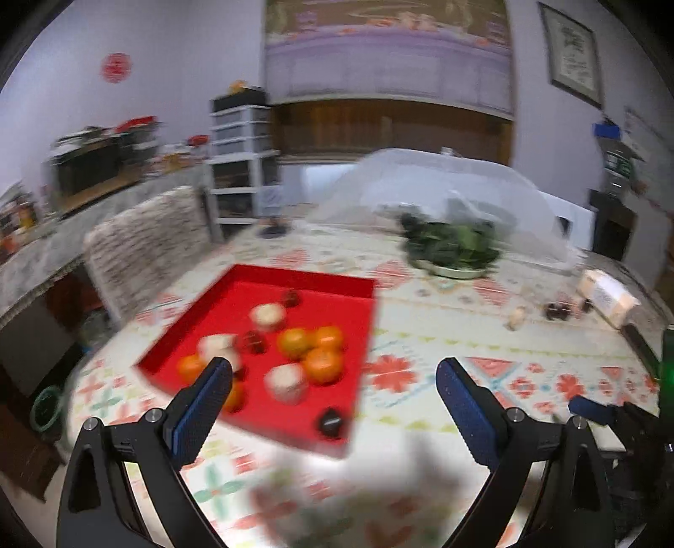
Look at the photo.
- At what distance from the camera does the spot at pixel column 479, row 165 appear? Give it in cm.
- 52.6 cm
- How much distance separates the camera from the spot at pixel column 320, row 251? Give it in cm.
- 50.5 cm
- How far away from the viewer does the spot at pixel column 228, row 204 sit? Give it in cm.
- 151.1 cm
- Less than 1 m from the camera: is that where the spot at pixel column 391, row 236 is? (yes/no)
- yes
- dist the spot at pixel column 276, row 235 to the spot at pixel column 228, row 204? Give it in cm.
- 116.2 cm
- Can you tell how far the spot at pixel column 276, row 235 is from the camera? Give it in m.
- 0.575 m
